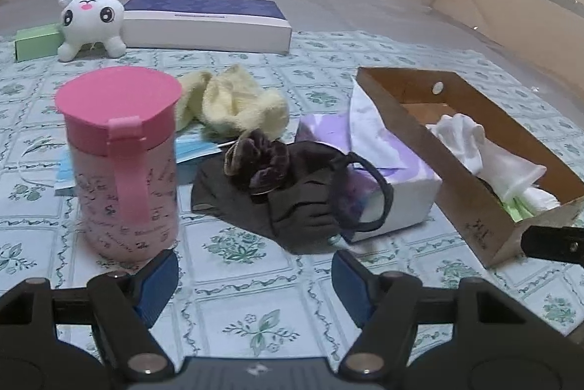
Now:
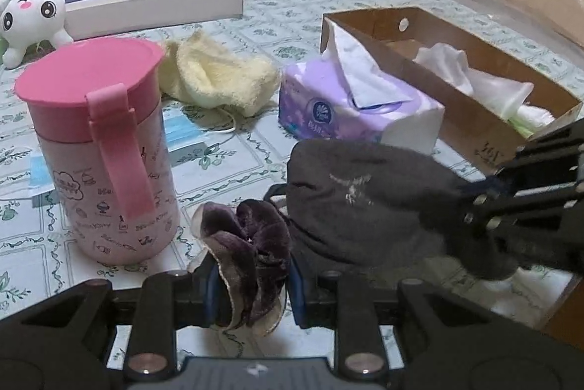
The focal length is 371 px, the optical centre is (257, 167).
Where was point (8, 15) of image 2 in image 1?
[69, 12]
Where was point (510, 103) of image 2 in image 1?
[518, 183]
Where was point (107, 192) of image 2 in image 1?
[114, 199]
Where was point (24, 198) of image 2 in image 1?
[50, 185]
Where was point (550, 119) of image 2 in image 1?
[554, 205]
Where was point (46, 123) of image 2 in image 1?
[74, 133]
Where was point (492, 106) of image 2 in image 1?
[499, 183]
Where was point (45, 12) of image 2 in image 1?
[104, 17]
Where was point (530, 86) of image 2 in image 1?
[542, 169]
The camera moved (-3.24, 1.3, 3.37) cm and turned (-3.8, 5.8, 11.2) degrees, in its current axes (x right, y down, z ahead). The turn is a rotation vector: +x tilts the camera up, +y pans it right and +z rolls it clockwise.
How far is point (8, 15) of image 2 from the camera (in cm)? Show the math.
In image 1: (69, 12)
Lens distortion: too large to triangulate
Estimated depth ≈ 46.3 cm
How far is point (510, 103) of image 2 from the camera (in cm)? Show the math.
In image 1: (518, 183)
Lens distortion: too large to triangulate
Estimated depth ≈ 37.5 cm
